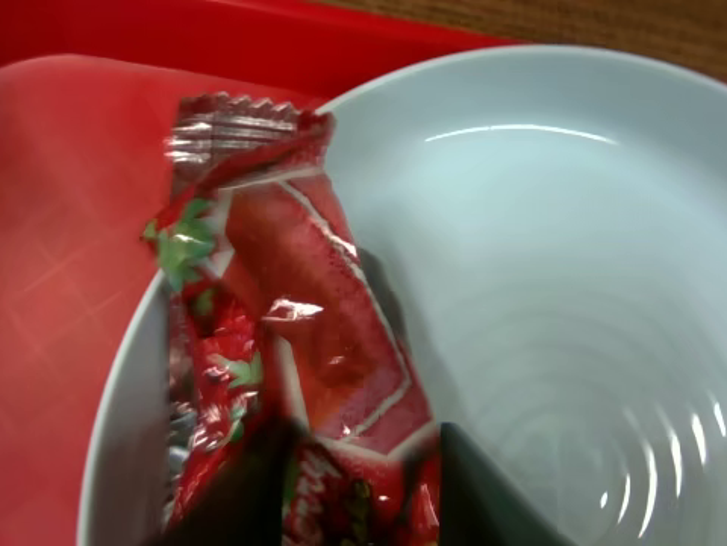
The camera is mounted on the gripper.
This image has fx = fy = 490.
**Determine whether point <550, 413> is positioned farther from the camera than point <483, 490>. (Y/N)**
Y

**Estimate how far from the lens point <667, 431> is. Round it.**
I'd say 0.12 m.

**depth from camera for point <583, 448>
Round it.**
Around 0.11 m.

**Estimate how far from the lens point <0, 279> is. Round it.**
0.11 m, roughly.

